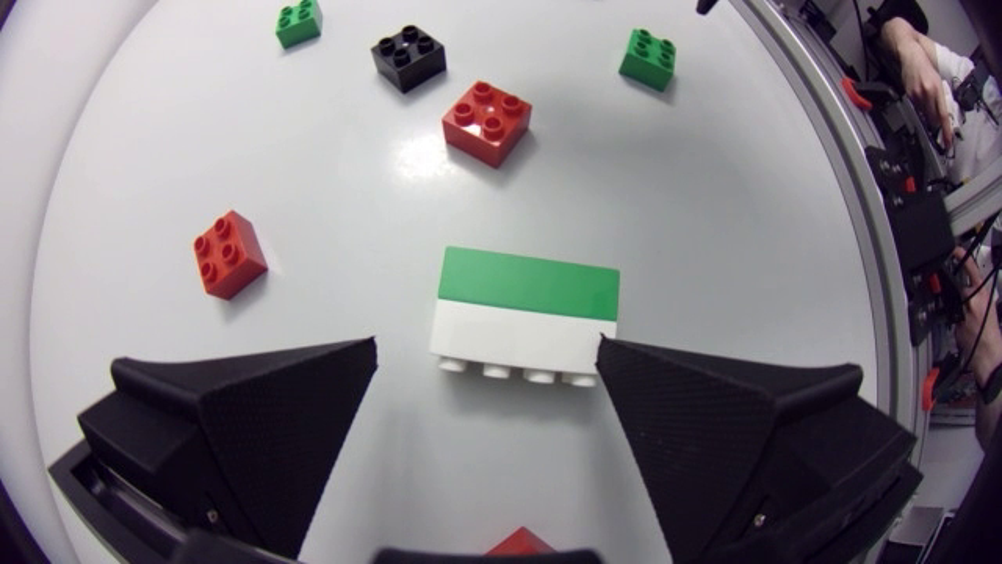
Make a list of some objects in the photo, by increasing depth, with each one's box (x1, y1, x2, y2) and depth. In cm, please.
- red toy brick: [487, 526, 554, 556]; 11.0 cm
- green toy brick: [438, 248, 620, 321]; 12.1 cm
- red toy brick: [194, 210, 268, 299]; 13.3 cm
- red toy brick: [442, 81, 532, 168]; 15.3 cm
- black toy brick: [371, 25, 446, 92]; 17.0 cm
- green toy brick: [618, 28, 676, 91]; 17.2 cm
- green toy brick: [276, 0, 323, 49]; 18.8 cm

